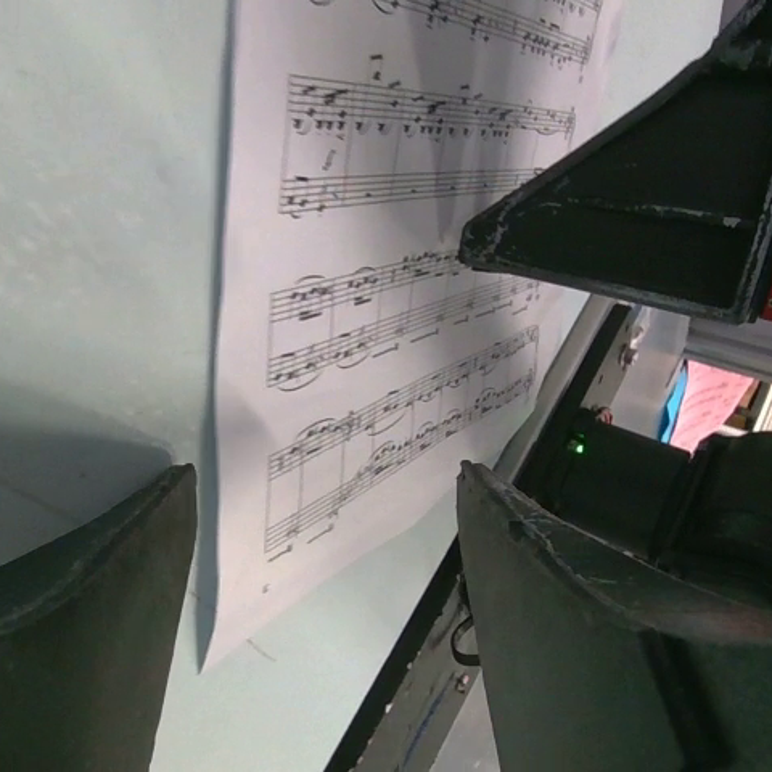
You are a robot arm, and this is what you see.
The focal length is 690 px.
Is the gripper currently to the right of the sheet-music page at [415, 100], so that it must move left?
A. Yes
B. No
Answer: B.
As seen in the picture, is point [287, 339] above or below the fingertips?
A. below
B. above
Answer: B.
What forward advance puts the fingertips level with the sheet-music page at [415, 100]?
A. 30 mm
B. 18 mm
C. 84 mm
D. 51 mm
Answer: C.
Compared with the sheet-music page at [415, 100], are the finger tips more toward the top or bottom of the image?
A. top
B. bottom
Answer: B.
